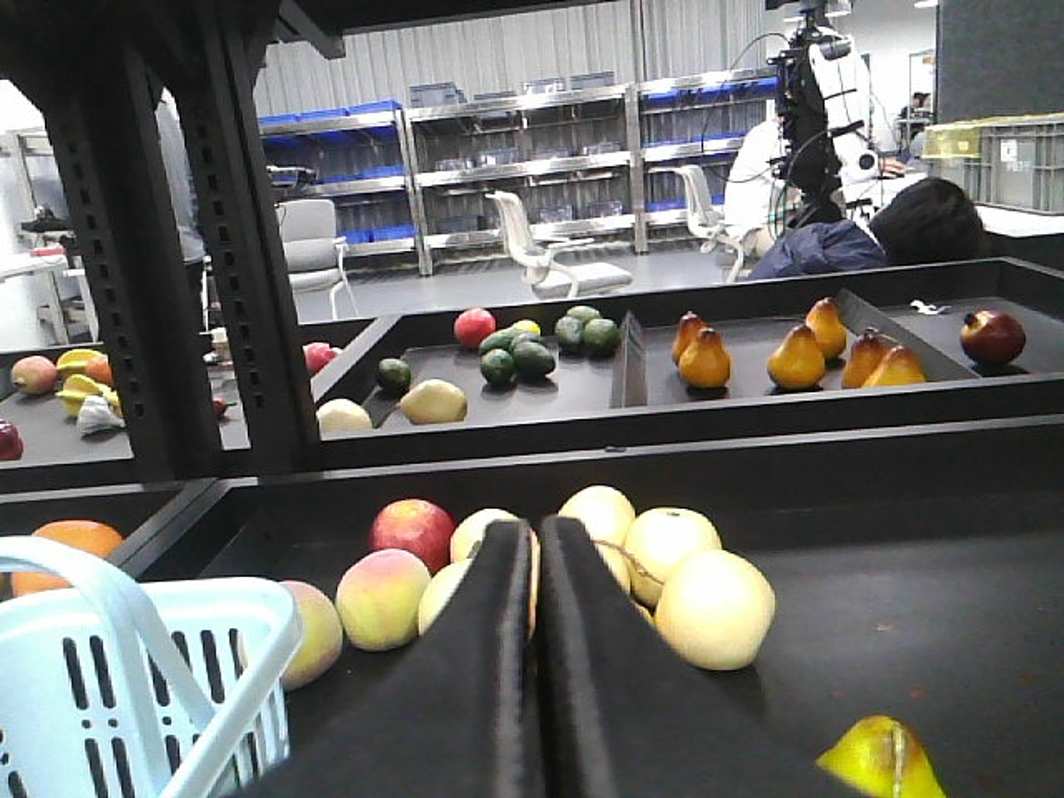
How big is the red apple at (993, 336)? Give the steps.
Real size ≈ 7.5 cm
Edges: (993, 310), (993, 364)
Apparent size = 364 − 310 = 54 px
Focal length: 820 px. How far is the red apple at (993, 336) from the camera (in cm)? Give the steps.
Depth = focal length × real size / apparent size = 820 × 7.5 / 54 = 113.9 cm
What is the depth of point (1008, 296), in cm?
149.5
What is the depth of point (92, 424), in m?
1.308
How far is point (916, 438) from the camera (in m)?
0.782
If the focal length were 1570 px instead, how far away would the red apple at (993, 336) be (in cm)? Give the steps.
Depth = focal length × real size / apparent size = 1570 × 7.5 / 54 = 218.1 cm
